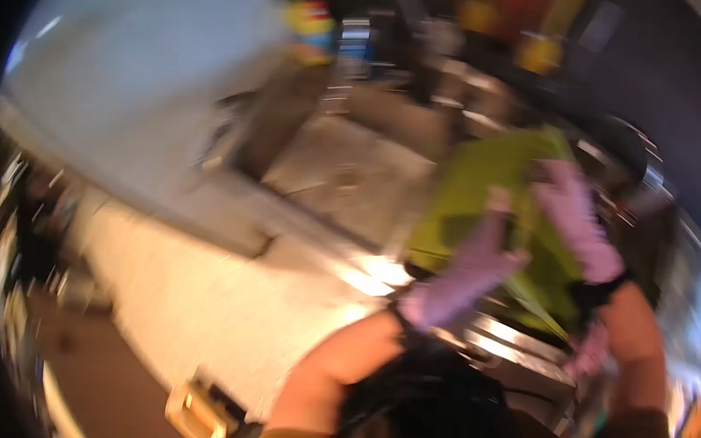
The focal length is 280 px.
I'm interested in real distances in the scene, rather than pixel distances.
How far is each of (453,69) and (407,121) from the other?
22.6cm

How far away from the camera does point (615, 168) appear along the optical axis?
1.546 ft

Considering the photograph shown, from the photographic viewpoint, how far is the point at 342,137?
0.927 m

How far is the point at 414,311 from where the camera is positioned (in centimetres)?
32.0

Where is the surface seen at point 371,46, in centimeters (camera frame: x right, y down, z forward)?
(3.8, -45.8, 63.1)

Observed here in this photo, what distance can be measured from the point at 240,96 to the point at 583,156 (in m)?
1.047

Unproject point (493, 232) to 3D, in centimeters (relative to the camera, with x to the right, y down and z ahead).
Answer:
(20.1, 2.0, 35.3)

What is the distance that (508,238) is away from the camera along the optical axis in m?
0.355

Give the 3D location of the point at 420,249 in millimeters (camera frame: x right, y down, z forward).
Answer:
(140, 61, 543)

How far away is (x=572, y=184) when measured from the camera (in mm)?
290

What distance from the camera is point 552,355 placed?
17.61 inches

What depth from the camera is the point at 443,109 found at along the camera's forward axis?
0.683 m

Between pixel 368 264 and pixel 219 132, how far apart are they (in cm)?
58.6

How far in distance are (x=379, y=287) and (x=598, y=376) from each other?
624 millimetres

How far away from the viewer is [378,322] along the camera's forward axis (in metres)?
0.314

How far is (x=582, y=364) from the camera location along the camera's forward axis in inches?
16.19
